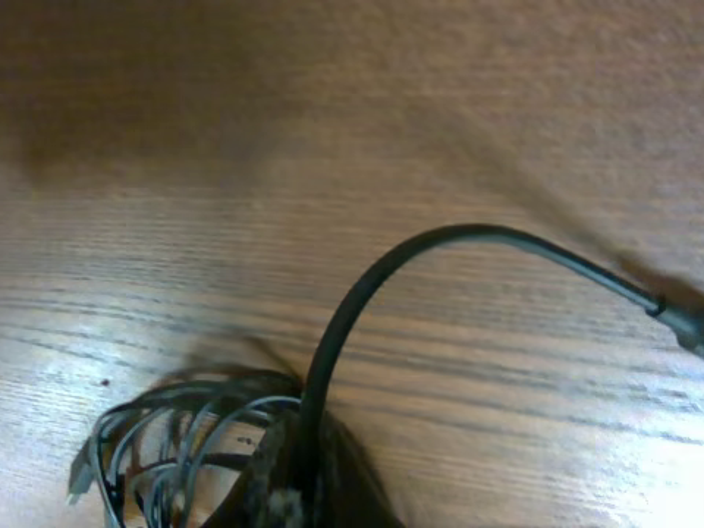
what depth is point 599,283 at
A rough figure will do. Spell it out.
fourteen centimetres
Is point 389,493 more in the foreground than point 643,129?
no
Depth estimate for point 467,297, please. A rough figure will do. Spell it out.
fifteen centimetres
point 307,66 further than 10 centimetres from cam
yes
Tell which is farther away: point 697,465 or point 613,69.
point 697,465
